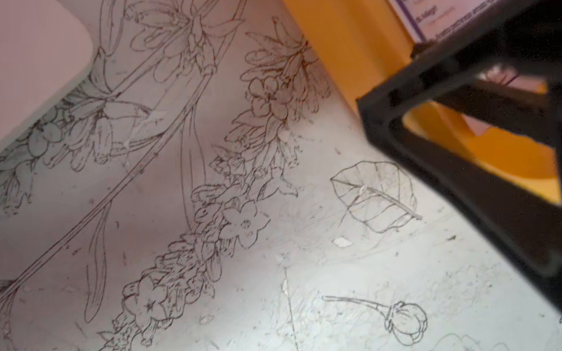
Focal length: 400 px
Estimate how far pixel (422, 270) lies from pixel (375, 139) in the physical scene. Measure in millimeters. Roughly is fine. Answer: 105
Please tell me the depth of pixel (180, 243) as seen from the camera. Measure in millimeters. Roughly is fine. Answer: 178
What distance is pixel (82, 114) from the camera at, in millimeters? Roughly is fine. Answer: 174
